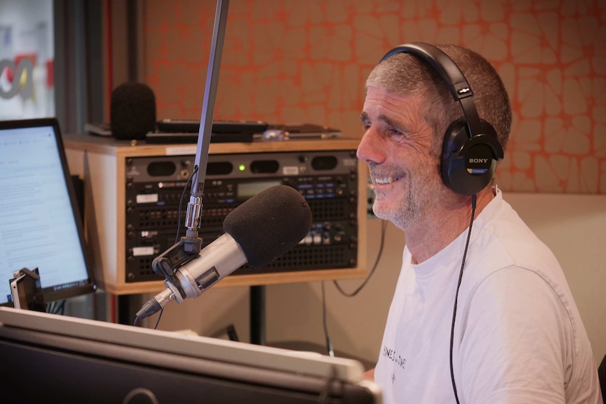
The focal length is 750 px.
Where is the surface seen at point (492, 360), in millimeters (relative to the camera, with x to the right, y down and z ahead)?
(271, 228, 1068)

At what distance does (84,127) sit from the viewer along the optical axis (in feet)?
8.10

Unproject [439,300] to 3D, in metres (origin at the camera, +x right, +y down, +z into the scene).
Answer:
(0.23, 0.17, 1.28)

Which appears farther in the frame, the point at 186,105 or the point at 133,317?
the point at 186,105

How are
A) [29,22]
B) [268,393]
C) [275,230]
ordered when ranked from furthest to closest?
[29,22] → [275,230] → [268,393]

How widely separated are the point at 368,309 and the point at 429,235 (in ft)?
4.33

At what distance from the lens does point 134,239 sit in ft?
5.89

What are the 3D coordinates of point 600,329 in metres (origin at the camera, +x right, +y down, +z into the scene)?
(0.81, 0.35, 2.04)

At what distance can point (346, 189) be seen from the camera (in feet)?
6.40

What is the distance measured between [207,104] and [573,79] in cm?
181

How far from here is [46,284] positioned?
5.56 feet

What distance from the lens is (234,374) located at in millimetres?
638

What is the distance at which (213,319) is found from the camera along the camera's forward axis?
8.57 ft

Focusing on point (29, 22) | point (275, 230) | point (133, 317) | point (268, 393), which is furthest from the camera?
point (29, 22)

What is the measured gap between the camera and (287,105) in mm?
2682

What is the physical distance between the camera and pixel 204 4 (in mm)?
2666

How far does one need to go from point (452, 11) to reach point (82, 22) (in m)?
1.27

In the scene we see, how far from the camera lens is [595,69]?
2.46 metres

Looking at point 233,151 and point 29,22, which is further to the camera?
point 29,22

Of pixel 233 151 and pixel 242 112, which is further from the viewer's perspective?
pixel 242 112

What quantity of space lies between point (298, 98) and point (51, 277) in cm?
124

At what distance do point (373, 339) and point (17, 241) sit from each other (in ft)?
4.48

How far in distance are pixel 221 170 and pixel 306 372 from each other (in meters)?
1.27
